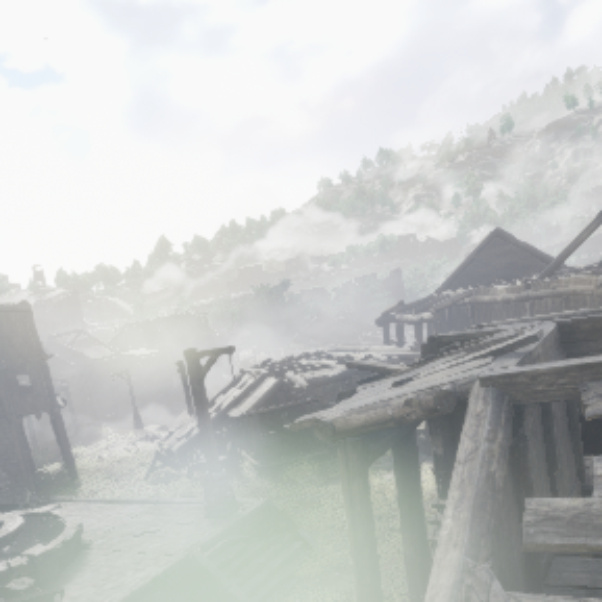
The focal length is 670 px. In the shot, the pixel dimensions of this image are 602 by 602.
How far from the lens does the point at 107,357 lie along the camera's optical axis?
67026 millimetres

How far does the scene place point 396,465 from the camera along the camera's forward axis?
12152 mm

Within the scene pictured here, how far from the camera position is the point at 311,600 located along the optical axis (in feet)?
46.2

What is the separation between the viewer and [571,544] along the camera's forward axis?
22.0ft

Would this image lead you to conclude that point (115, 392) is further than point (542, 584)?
Yes

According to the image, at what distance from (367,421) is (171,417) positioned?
60.3 m

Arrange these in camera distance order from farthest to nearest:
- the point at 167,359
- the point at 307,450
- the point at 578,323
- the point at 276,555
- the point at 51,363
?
1. the point at 167,359
2. the point at 51,363
3. the point at 307,450
4. the point at 276,555
5. the point at 578,323

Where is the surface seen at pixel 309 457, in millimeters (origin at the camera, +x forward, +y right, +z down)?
(28603, 236, 6854)

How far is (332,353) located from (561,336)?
82.0 feet

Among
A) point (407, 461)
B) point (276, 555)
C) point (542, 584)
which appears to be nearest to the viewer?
point (542, 584)

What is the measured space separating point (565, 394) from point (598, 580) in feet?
9.59

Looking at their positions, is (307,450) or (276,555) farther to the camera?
(307,450)

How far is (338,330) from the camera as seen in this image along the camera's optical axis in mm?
80111

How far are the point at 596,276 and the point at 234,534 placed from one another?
20534 mm

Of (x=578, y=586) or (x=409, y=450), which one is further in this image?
(x=409, y=450)

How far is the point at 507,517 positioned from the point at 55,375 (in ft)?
161

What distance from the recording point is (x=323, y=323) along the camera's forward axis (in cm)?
8059

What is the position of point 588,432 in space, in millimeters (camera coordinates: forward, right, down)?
(15130, 5818, 2899)

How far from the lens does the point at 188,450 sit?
32.2 metres

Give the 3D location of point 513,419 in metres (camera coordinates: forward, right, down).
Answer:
(9.05, 2.61, 1.59)

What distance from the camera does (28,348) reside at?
3152 cm

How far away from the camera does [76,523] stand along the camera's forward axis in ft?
55.2

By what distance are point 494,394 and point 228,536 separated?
33.7 feet
